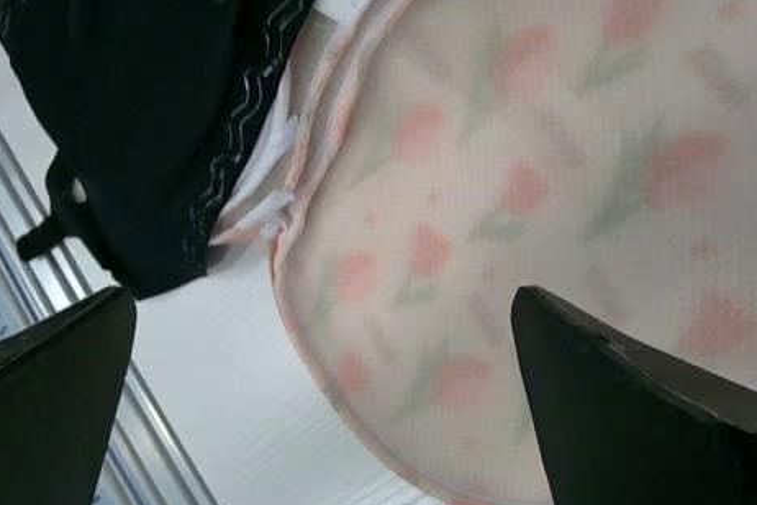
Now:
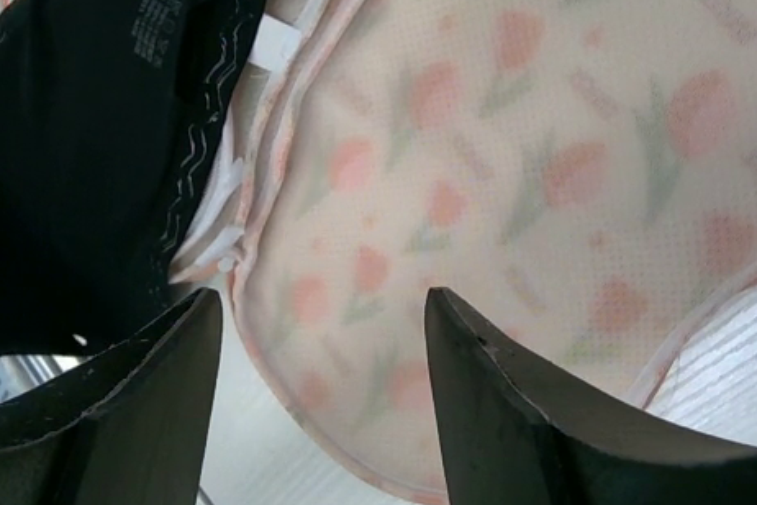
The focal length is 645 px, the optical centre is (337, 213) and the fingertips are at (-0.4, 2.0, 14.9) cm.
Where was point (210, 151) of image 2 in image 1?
[265, 102]
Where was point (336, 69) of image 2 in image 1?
[413, 25]
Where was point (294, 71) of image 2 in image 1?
[365, 23]
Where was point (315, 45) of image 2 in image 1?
out of view
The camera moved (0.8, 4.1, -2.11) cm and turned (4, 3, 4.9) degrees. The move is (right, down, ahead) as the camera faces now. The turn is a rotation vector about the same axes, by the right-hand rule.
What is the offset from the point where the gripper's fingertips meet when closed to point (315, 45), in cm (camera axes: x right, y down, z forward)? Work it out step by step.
In image 1: out of view, so can't triangulate
Depth ≈ 27.9 cm
Right of the camera = (x − centre x) × depth ÷ focal length = (315 − 337) × 27.9 ÷ 645 = -1.0 cm
Down from the camera = (y − centre y) × depth ÷ focal length = (45 − 213) × 27.9 ÷ 645 = -7.3 cm
Offset = (right, down, depth) − fingertips = (-1.0, -7.3, 27.9) − (-0.4, 2.0, 14.9) = (-0.6, -9.3, 13.0) cm
Between the fingers? no
